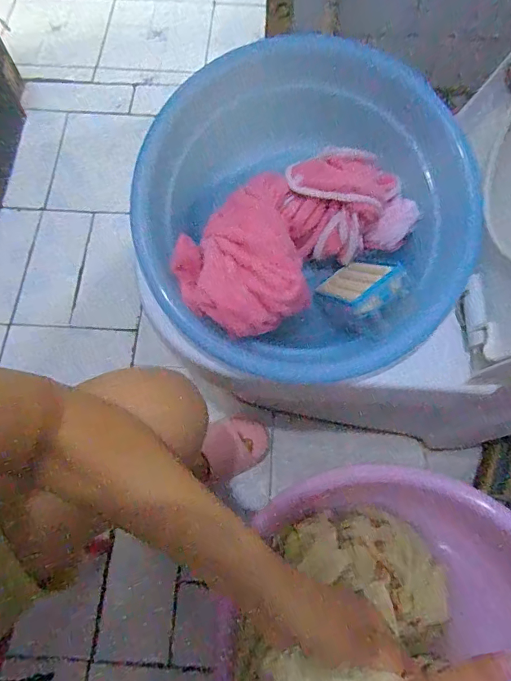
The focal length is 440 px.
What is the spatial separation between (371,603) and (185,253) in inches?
15.62

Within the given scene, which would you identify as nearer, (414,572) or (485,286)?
(414,572)

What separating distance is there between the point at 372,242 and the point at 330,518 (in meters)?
0.324

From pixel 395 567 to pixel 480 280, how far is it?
0.319 metres

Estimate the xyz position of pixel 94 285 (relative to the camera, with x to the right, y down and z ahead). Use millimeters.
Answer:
(-356, -122, 983)

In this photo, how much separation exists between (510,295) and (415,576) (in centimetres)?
29.9

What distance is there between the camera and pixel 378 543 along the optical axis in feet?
1.502

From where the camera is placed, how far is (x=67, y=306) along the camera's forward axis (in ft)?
3.238

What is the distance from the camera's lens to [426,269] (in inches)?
20.76

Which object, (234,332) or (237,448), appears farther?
(237,448)

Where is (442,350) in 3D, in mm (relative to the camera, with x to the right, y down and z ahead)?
(217, 12, 516)

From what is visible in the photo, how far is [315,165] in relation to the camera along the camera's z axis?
1.637 ft

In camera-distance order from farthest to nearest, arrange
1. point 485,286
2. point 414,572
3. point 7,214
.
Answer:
point 7,214 → point 485,286 → point 414,572

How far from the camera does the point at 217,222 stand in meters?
0.500

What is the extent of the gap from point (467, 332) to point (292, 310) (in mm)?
201

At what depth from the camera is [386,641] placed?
1.332 feet

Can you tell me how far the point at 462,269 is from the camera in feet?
1.673

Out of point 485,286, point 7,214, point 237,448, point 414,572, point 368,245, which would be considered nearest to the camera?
point 414,572

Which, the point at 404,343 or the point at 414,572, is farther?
the point at 404,343

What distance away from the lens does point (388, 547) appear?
456 mm

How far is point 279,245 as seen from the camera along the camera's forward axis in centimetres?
49.7

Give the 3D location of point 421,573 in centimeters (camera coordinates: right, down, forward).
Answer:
(16.6, 23.3, 44.6)

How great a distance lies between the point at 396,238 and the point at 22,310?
787mm
